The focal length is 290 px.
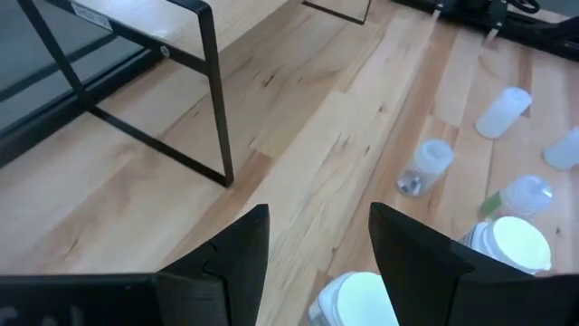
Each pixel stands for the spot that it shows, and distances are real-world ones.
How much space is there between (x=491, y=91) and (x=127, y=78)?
527 mm

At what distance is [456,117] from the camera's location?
0.40 metres

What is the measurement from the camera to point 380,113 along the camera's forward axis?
393mm

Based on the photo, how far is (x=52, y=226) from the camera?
264 millimetres

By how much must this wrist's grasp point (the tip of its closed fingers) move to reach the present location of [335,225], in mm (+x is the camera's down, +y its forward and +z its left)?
(39, 182, -32)

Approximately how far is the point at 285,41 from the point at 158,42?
1.021 feet

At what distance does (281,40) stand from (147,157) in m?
0.29

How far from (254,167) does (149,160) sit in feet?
0.37

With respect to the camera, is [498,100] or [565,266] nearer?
[565,266]

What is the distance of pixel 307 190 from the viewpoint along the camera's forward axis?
312mm

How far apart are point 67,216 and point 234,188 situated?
0.16 metres

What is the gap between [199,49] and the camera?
19.3 cm

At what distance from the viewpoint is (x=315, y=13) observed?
0.54m

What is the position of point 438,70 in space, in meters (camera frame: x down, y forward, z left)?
(-0.154, 0.465, -0.233)

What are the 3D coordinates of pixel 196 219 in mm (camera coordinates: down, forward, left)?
(51, 282, 92)

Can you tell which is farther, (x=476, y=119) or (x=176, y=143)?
(x=476, y=119)

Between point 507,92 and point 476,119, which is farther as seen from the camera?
point 476,119

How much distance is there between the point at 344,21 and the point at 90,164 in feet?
1.50

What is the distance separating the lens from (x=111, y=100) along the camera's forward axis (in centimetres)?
36.2

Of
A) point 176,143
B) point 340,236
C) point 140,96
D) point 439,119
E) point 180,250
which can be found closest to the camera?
point 180,250

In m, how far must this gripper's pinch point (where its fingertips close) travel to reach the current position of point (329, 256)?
0.18

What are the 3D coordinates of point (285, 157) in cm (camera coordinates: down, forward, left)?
(-1.1, 33.5, 0.8)

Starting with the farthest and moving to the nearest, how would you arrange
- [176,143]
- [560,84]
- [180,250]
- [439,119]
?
[560,84], [439,119], [176,143], [180,250]

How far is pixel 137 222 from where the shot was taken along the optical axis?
274 millimetres

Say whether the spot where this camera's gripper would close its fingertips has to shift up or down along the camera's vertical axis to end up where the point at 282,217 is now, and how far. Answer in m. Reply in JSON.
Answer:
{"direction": "down", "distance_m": 0.032}

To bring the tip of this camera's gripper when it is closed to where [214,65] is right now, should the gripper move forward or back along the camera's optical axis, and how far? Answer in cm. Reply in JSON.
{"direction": "forward", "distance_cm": 8.2}

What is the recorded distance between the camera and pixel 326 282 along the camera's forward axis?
25.9cm
